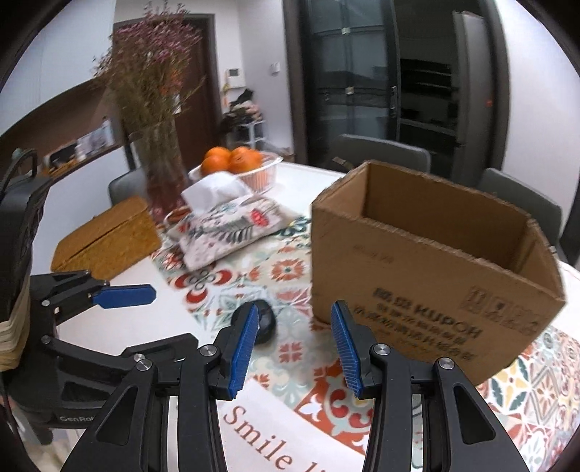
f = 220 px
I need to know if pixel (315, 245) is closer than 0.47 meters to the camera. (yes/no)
Yes.

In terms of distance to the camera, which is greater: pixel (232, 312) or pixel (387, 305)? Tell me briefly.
Between pixel (232, 312) and pixel (387, 305), the one lying at greater depth is pixel (232, 312).

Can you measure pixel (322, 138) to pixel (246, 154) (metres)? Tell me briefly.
Going straight from pixel (322, 138) to pixel (246, 154) covers 1.370 meters.

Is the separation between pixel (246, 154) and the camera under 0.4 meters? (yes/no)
No.

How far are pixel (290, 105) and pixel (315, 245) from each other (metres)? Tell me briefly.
The distance of pixel (290, 105) from pixel (315, 245) is about 1.760 meters.

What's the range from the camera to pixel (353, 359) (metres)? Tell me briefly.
The camera sees pixel (353, 359) at a depth of 0.075 meters.

